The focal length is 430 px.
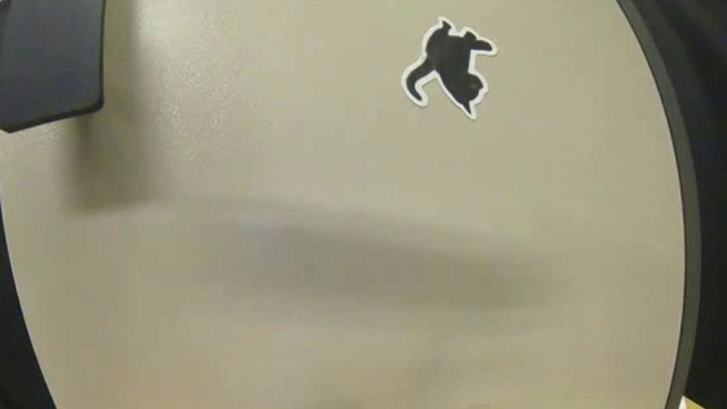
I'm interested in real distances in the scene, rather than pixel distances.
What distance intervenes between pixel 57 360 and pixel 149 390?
0.035 metres

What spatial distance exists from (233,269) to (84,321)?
2.14 inches

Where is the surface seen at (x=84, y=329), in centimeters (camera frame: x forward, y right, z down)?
(10.5, -9.0, 4.2)

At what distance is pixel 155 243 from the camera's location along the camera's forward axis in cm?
11.7

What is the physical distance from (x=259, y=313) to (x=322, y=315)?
0.022 m

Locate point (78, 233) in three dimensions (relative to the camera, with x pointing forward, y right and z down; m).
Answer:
(0.108, -0.089, 0.006)

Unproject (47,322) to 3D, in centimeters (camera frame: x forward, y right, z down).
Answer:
(10.0, -10.2, 3.9)

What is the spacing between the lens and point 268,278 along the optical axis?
12.9cm

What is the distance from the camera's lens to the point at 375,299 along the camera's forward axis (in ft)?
0.463

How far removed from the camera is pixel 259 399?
0.123 meters

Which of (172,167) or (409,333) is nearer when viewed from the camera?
(172,167)

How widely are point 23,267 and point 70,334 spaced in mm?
31

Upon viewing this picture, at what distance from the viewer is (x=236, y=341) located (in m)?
0.123

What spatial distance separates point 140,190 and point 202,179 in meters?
0.020

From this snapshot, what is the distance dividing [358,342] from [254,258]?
0.050 meters

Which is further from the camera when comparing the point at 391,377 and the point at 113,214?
the point at 391,377

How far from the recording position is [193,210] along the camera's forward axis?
0.122 metres

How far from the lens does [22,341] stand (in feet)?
2.236

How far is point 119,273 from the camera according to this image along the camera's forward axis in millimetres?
112

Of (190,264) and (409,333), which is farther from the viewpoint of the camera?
(409,333)

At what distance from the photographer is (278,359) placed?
12.7 centimetres
